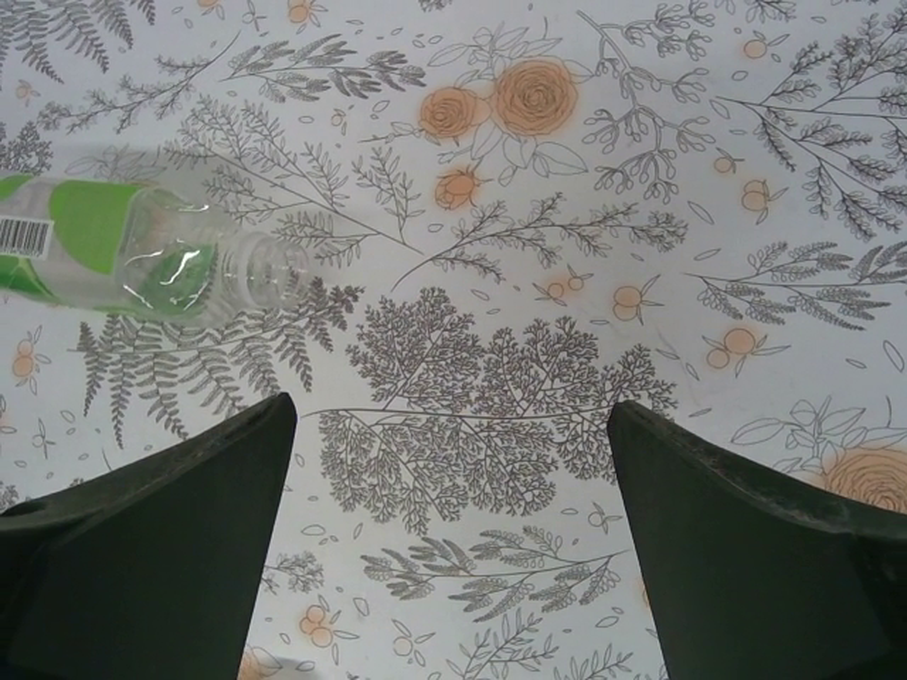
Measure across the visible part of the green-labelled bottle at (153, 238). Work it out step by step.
Actual size ≈ 5.6 cm
Edges: (142, 318), (161, 188)
Apparent size = √((161 − 142)² + (318 − 188)²) = 131 px
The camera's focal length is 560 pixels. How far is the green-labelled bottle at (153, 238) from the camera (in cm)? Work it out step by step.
Distance = focal length × actual size ÷ apparent size = 560 × 5.6 ÷ 131 = 23.9 cm
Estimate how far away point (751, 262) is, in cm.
22.9
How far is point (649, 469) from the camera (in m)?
0.119
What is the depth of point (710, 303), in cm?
23.0
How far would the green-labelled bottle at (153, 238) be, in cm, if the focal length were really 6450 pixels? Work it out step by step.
Distance = focal length × actual size ÷ apparent size = 6450 × 5.6 ÷ 131 = 275.7 cm
